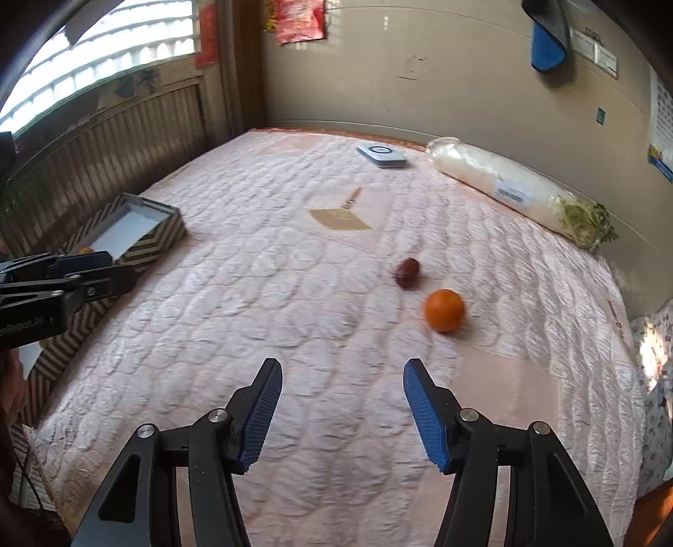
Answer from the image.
- please estimate depth for the point at x=478, y=174
1) 31cm
2) 14cm
- 1
- How far is the point at x=389, y=90 from me, looking through this camera?
1) 53cm
2) 111cm
- 1
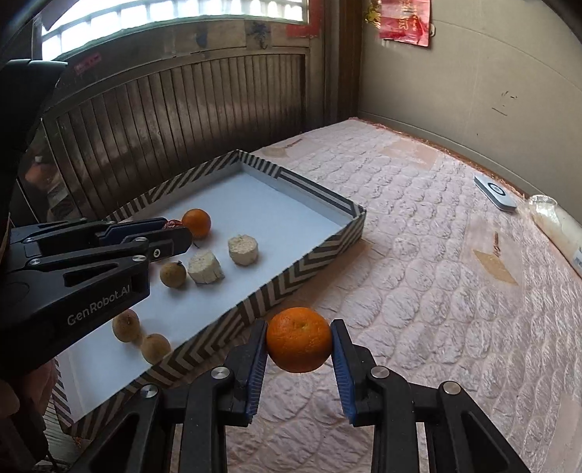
- please estimate depth for the point at x=403, y=84
1) 88cm
2) 60cm
- 2
- How far is the point at x=111, y=348 from me, looking through this camera?
1) 15cm
2) 4cm
3) 8cm
4) 31cm
- 1
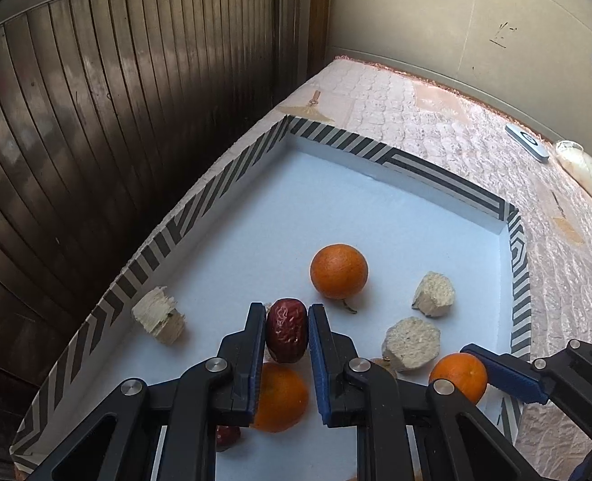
- please estimate depth for the point at x=245, y=201
1) 21cm
2) 31cm
- 1
- How far is the point at x=326, y=11 from me, looking through this camera?
1) 55cm
2) 111cm
- 1
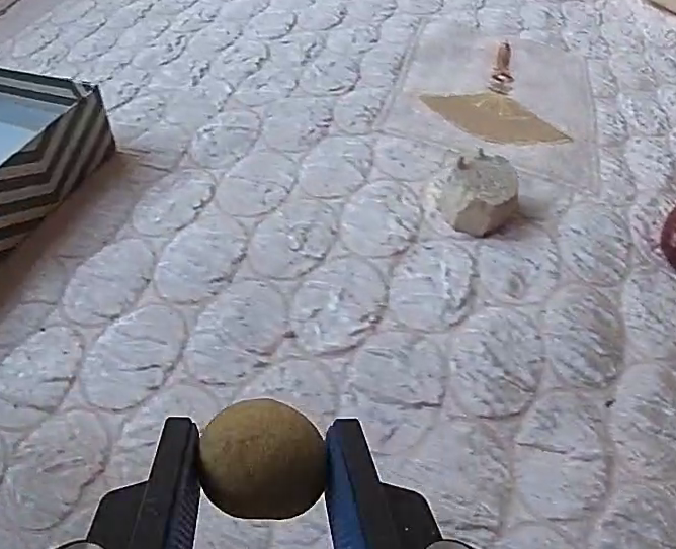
- please estimate depth for the point at x=124, y=7
1) 85cm
2) 40cm
- 2
- How far is the point at x=147, y=236 from me, looking through this camera?
1) 35cm
2) 24cm
- 2
